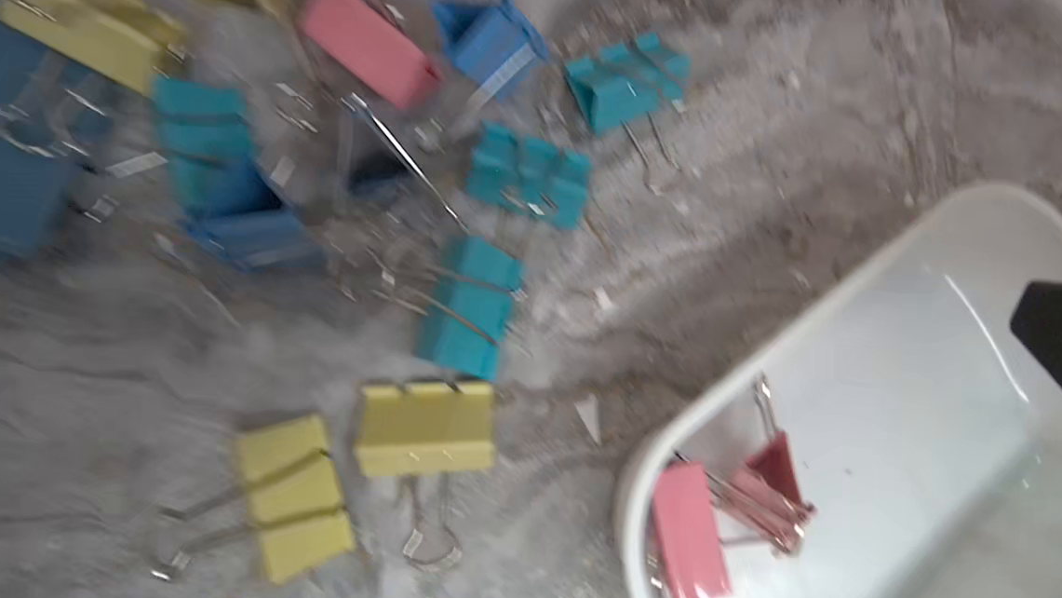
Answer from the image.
1. the blue clip located at (625,82), width
0.037 meters
2. Before I pick it up, is the yellow clip located at (425,424) wider than 0.05 meters?
No
3. Any idea how far the blue clip located at (625,82) is from the yellow clip located at (425,424)?
0.166 meters
4. Work out how far the blue clip located at (625,82) is from the camera's viewpoint.
0.289 meters
